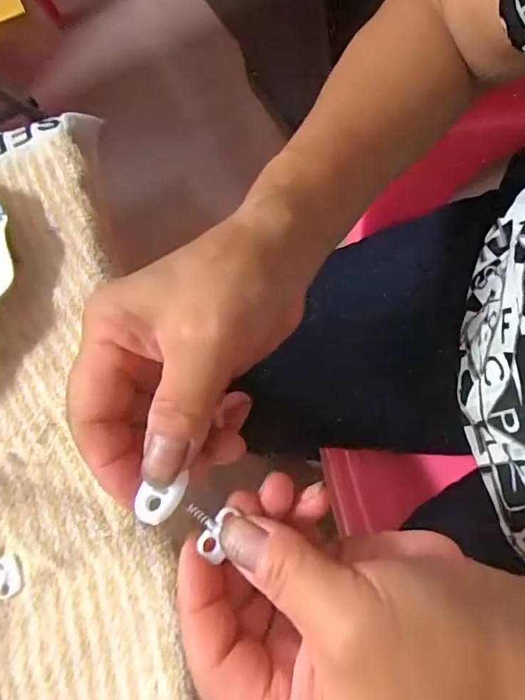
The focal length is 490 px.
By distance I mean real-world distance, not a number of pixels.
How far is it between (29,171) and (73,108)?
1.173 m

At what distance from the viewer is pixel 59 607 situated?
28.0cm

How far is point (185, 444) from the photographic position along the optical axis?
7.62 inches

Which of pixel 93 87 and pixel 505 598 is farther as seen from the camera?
pixel 93 87

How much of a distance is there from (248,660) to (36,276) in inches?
9.92

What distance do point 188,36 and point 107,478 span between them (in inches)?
56.00

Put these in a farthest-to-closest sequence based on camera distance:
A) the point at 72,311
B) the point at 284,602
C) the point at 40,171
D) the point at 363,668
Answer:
1. the point at 40,171
2. the point at 72,311
3. the point at 284,602
4. the point at 363,668

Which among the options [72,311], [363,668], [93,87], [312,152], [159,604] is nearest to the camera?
[363,668]

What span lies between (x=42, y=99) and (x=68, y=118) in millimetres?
1102

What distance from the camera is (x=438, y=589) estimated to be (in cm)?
17.2

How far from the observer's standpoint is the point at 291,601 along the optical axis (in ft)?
0.577

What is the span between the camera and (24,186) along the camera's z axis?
0.359 metres

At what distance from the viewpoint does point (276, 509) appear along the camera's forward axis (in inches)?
8.09

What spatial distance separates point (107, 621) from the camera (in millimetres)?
274

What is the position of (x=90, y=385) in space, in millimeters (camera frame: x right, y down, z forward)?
(-60, 8, 193)

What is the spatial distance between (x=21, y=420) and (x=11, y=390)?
0.77 inches

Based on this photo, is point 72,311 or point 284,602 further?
point 72,311

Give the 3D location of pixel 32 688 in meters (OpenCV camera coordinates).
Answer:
(-0.101, 0.149, 0.275)

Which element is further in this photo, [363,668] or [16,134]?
[16,134]

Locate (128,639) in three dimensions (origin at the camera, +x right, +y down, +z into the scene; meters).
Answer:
(-0.059, 0.130, 0.270)

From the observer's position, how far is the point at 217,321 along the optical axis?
0.174 m

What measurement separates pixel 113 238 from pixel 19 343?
8.5 cm

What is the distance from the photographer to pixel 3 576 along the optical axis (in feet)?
0.944
